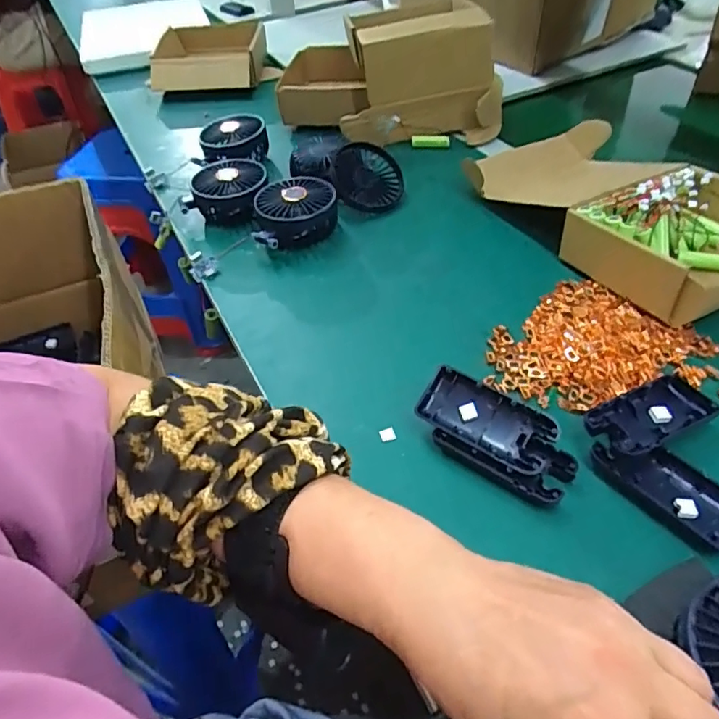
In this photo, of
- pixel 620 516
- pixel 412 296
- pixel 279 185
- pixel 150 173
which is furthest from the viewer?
pixel 150 173

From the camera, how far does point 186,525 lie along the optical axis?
24.6cm

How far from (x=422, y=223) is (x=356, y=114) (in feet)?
0.737

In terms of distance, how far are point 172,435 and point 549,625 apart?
187 millimetres

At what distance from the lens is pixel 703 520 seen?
0.344 meters

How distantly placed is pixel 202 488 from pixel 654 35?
107.2 cm

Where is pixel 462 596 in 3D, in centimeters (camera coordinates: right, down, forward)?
(4.1, 9.5, 21.8)

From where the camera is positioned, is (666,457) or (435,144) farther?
(435,144)

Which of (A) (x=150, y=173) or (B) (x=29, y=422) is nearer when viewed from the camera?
(B) (x=29, y=422)

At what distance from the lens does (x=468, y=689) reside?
0.668 feet

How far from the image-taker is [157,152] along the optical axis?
2.553 ft

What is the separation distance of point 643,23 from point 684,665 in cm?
101.3

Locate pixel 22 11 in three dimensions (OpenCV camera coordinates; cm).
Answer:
(-112.2, -115.8, 180.2)

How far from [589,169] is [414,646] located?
0.586m

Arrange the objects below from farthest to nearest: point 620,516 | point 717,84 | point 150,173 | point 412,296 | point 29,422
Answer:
point 717,84, point 150,173, point 412,296, point 620,516, point 29,422

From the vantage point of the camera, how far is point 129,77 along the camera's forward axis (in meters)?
0.996

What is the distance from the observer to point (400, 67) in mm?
663

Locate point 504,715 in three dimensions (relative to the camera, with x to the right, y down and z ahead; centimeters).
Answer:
(5.3, 13.0, 19.8)

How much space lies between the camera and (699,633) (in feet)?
0.852

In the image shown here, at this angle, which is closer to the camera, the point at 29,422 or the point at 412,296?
the point at 29,422

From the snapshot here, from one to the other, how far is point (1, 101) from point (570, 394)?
2521 millimetres

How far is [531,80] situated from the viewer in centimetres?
83.0

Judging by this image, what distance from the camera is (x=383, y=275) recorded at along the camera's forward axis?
528mm
